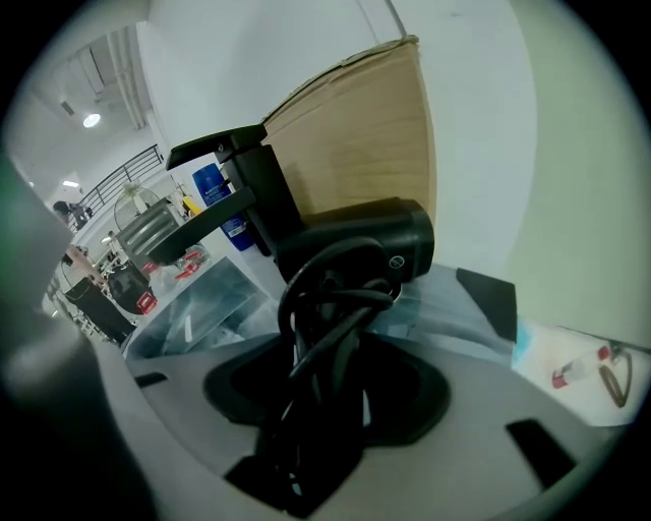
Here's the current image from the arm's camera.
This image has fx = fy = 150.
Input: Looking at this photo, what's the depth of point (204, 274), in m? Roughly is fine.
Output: roughly 0.29 m
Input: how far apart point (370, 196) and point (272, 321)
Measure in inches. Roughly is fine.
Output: roughly 12 in
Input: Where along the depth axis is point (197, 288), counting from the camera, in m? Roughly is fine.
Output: roughly 0.28 m
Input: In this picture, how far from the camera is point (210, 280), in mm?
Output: roughly 302 mm
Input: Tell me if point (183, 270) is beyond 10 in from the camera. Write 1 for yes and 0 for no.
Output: 1
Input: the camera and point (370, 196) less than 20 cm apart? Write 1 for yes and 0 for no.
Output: 1
